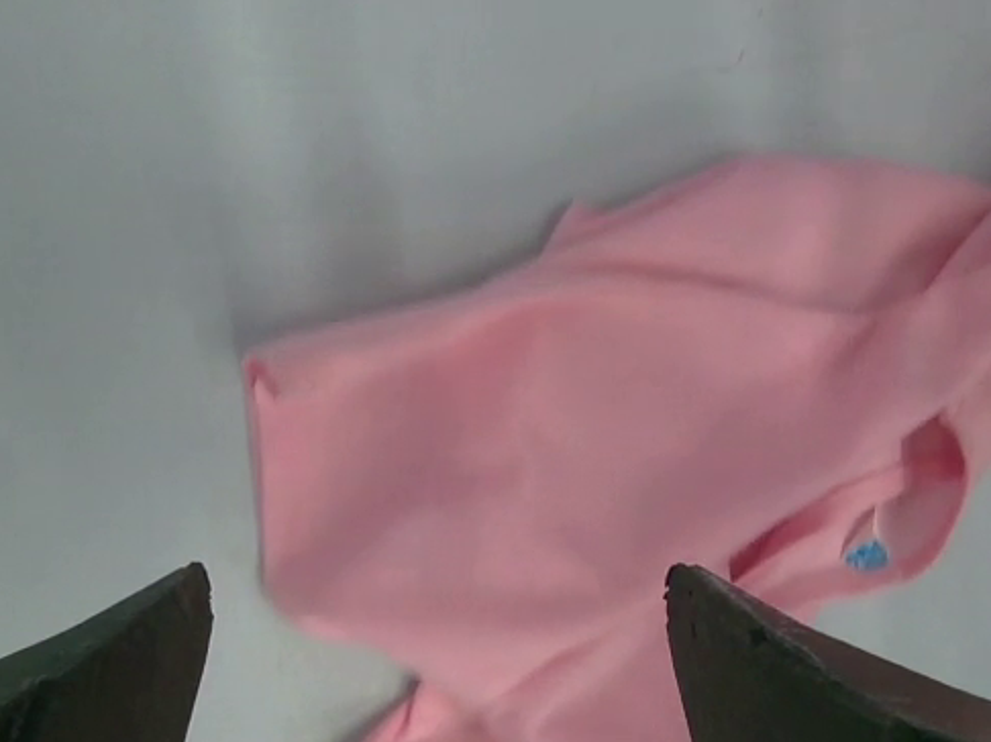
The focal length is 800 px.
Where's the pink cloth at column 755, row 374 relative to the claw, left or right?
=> Right
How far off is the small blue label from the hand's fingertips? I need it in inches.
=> 11.1 inches
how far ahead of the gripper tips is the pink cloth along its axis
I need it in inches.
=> 5.6 inches
